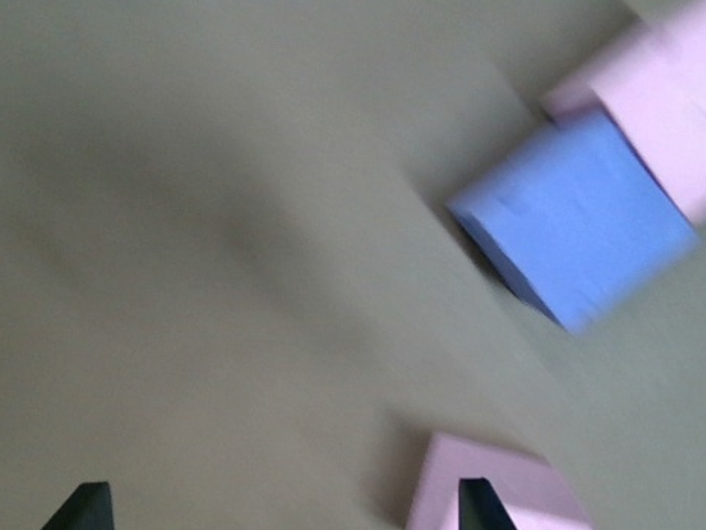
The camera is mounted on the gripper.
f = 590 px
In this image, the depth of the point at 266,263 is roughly 28.9 cm.
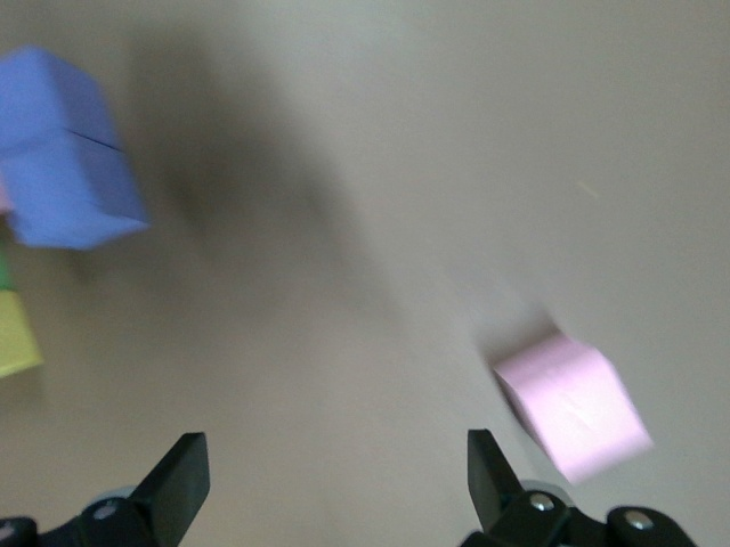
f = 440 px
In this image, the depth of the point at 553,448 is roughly 28.5 cm.
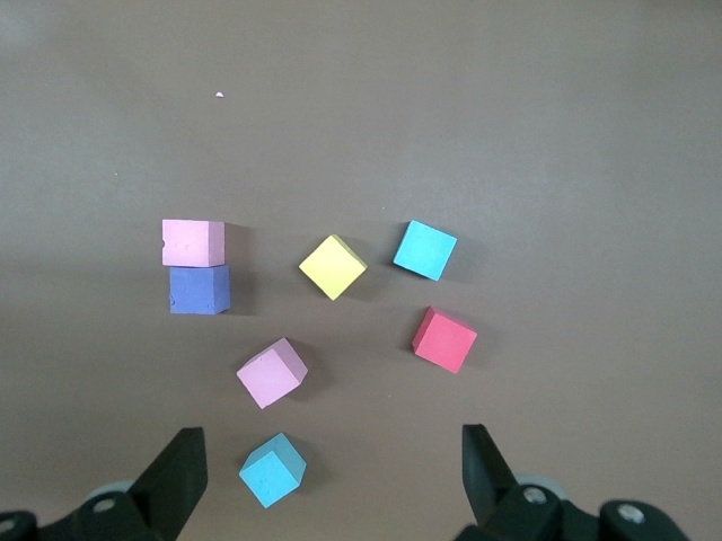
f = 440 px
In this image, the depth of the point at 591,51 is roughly 56.5 cm.
